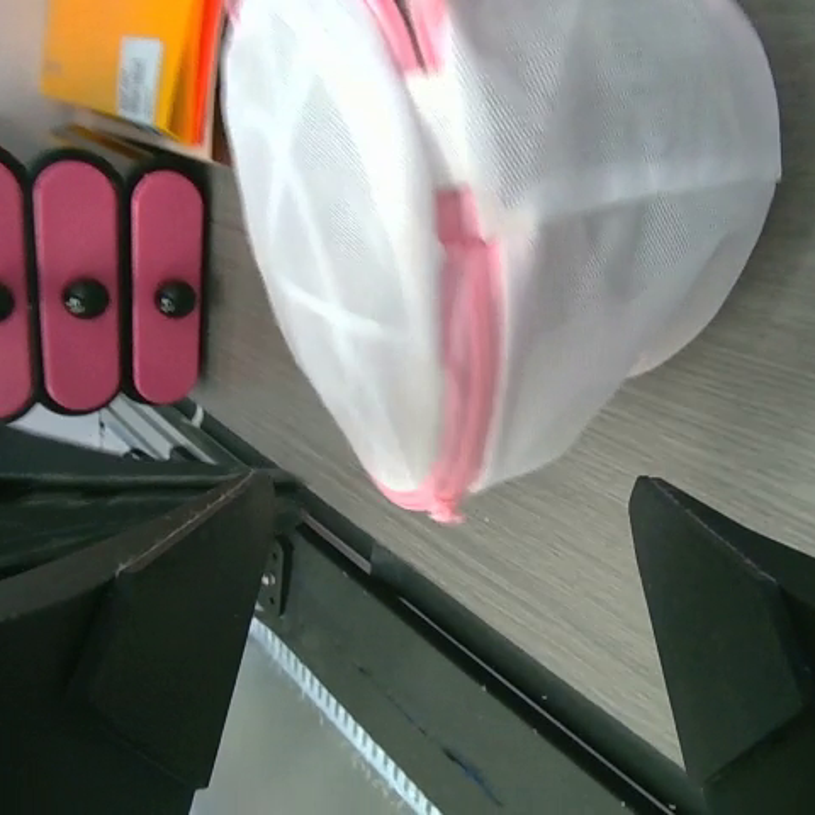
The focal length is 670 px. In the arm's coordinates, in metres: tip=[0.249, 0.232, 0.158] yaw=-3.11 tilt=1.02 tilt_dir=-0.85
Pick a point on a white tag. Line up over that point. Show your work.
White tag: at (140, 55)
Spot straight below the gripper: (727, 414)
Error right in the image ≈ -0.389 m
Error up in the image ≈ 0.205 m
Image right, in the arm's axes = (cos(yaw), sin(yaw)) = (cos(-3.11), sin(-3.11)) = (-1.000, -0.032)
Image up, in the arm's axes = (-sin(yaw), cos(yaw)) = (0.032, -1.000)
Move = error right × image right + error up × image up = -0.389 × (-1.000, -0.032) + 0.205 × (0.032, -1.000) = (0.396, -0.193) m
Goal = tip + move = (0.249, 0.232) + (0.396, -0.193) = (0.645, 0.039) m
Length of the move = √(0.396² + (-0.193)²) = 0.441 m
Lined up to begin with (within 0.02 m)? 0.441 ≥ 0.02, so no
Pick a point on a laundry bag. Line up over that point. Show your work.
Laundry bag: at (510, 196)
Spot straight below the gripper: (727, 414)
Error right in the image ≈ 0.010 m (as if seen from straight overhead; perspective puts the point's pixel left of the landing spot)
Error up in the image ≈ 0.063 m
Image right, in the arm's axes = (cos(yaw), sin(yaw)) = (cos(-3.11), sin(-3.11)) = (-1.000, -0.032)
Image up, in the arm's axes = (-sin(yaw), cos(yaw)) = (0.032, -1.000)
Move = error right × image right + error up × image up = 0.010 × (-1.000, -0.032) + 0.063 × (0.032, -1.000) = (-0.008, -0.063) m
Goal = tip + move = (0.249, 0.232) + (-0.008, -0.063) = (0.241, 0.169) m
Length of the move = √((-0.008)² + (-0.063)²) = 0.064 m
Lined up to begin with (within 0.02 m)? 0.064 ≥ 0.02, so no
